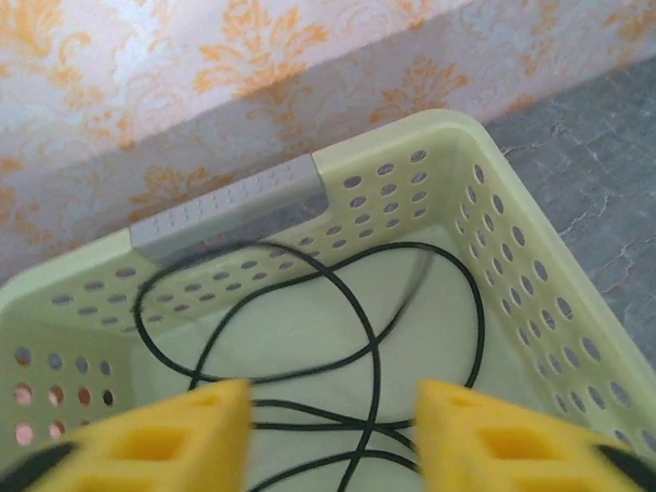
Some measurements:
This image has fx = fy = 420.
Distance (the spot at (588, 388), the green basket at (232, 195)) ... 14.9 cm
straight-line distance the spot at (261, 289) to the spot at (145, 373) ... 7.7 cm
the green basket at (232, 195) camera range ... 16.8 cm
